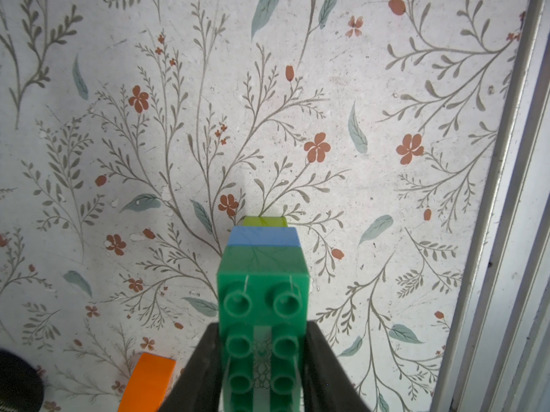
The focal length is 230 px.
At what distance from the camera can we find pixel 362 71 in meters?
0.142

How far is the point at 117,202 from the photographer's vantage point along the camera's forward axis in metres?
0.162

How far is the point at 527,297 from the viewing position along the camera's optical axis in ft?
0.620

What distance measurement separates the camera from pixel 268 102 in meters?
0.146

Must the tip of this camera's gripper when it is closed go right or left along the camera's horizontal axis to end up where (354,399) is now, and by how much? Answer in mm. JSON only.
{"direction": "right", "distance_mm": 23}

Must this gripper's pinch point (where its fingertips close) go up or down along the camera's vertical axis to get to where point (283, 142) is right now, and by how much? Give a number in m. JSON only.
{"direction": "up", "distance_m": 0.089}

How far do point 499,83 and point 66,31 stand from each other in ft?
0.861

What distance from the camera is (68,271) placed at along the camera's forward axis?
6.98 inches

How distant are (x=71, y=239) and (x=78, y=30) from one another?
0.435 feet

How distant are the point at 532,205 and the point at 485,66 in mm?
98

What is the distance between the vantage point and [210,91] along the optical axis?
14.3 cm

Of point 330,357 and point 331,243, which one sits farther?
point 331,243

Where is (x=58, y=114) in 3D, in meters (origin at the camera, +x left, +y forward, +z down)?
(0.140, 0.145, -0.056)

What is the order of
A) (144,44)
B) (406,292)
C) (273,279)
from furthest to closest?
(406,292) > (144,44) > (273,279)

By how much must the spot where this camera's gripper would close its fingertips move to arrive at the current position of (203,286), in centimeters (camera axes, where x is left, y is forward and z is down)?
(5.4, 8.7, 1.0)

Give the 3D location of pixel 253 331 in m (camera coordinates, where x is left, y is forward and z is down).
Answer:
(0.007, 0.075, 0.038)

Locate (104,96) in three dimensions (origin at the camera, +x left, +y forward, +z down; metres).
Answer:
(0.108, 0.142, -0.065)

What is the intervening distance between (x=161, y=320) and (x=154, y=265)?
1.94 inches

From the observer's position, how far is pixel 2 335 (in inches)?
7.67

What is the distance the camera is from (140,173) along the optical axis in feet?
0.513

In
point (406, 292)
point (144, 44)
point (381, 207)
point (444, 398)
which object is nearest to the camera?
point (144, 44)

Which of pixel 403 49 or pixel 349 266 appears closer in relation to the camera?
pixel 403 49

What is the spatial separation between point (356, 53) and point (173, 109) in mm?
118

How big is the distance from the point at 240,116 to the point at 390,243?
0.452 ft

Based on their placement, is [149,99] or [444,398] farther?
[444,398]

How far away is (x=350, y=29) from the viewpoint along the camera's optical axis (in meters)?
0.136

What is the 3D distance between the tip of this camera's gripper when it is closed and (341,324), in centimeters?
12.3
